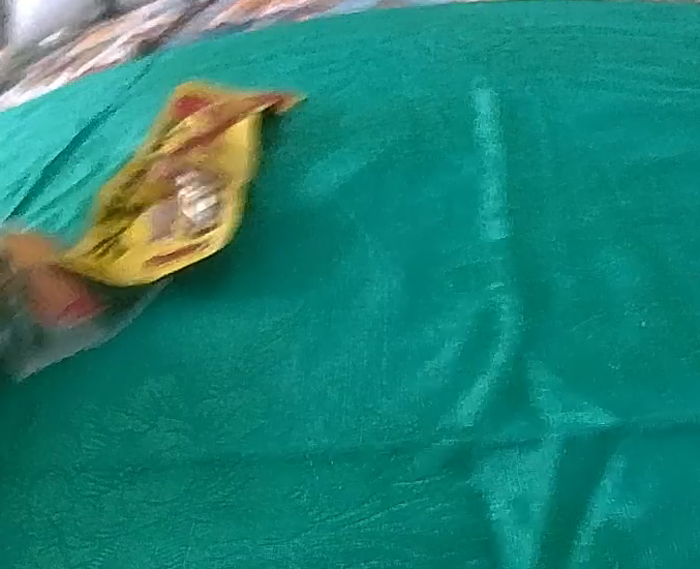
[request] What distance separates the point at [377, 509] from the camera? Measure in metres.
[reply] The camera is 0.128m from the point at [377, 509].
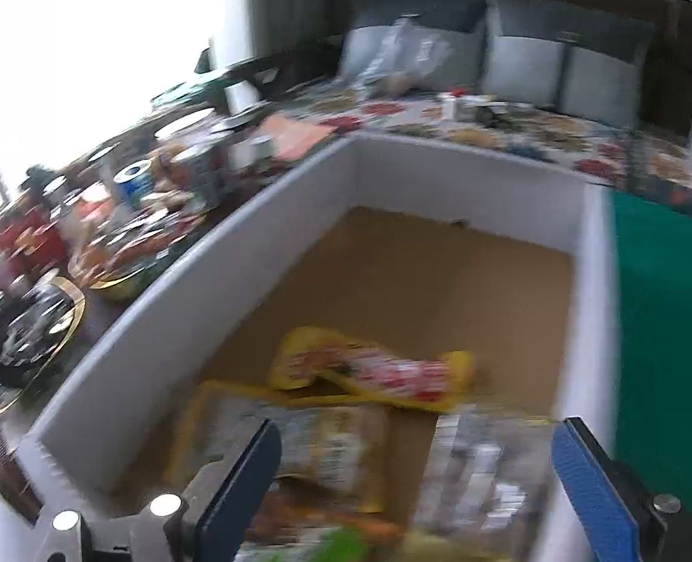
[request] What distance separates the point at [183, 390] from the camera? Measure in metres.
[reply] The camera is 0.320m from the point at [183, 390].
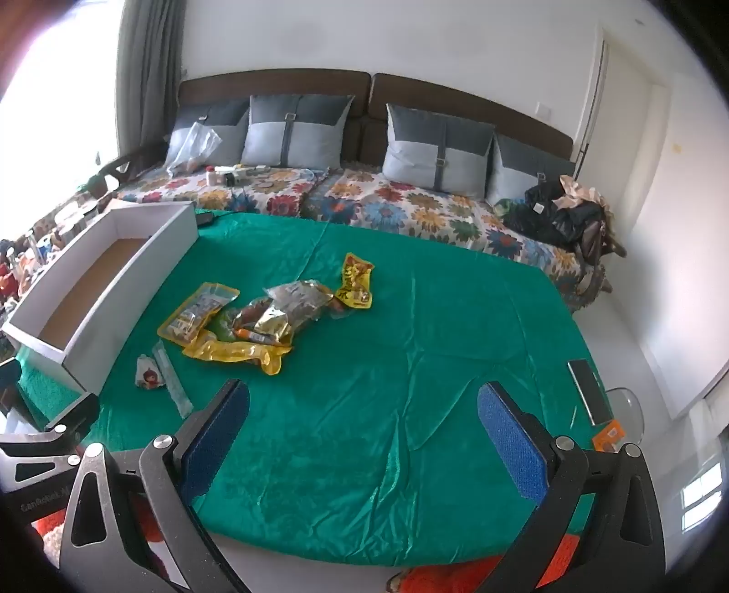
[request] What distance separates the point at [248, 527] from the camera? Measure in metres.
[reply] The camera is 0.229m from the point at [248, 527].
